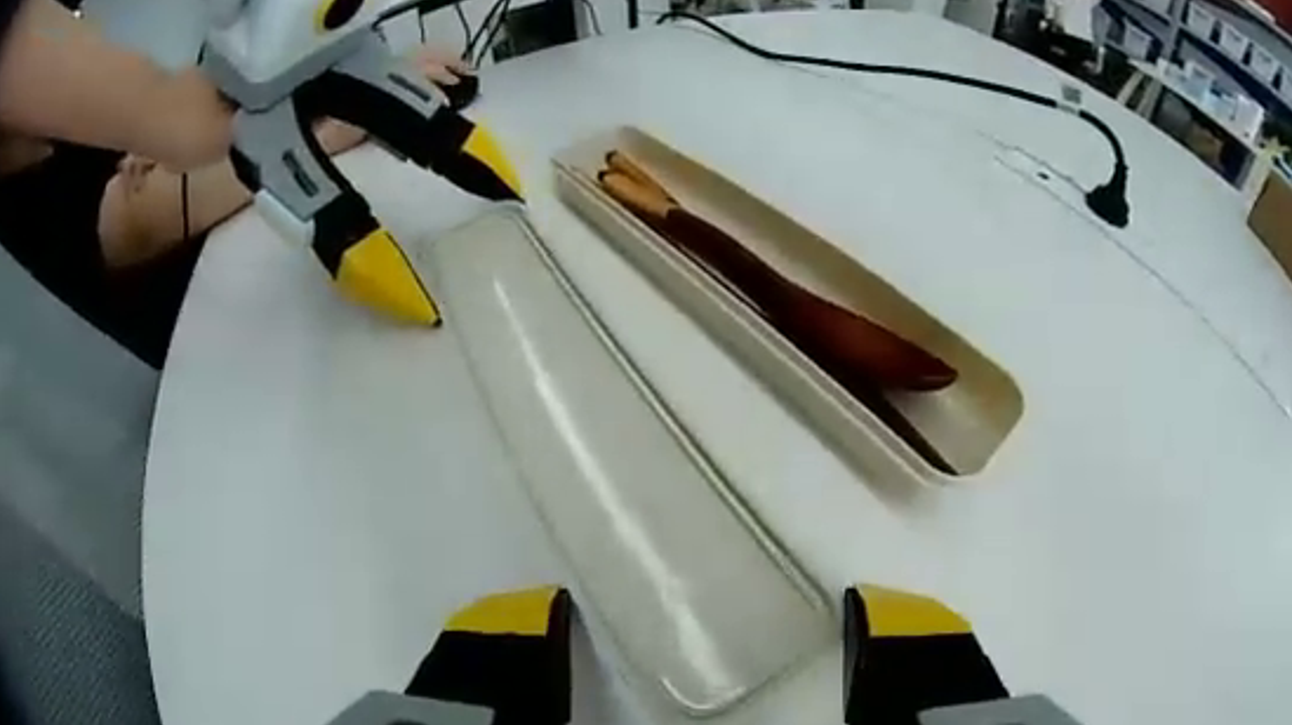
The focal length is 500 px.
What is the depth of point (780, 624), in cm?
11.7
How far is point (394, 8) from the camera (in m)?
0.341
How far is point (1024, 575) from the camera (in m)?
0.120
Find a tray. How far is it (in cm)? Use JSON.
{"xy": [709, 610], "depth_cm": 12.0}
